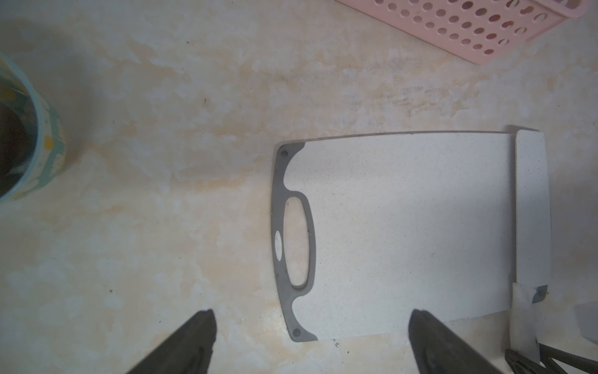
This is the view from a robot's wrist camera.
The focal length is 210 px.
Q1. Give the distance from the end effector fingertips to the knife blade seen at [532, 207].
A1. From the fingertips, the distance to the knife blade seen at [532, 207] comes to 0.332m.

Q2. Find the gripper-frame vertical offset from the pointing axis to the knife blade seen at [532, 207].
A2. For the arm to point straight at the knife blade seen at [532, 207], its up/down shift in the gripper's own frame is 0.045m down.

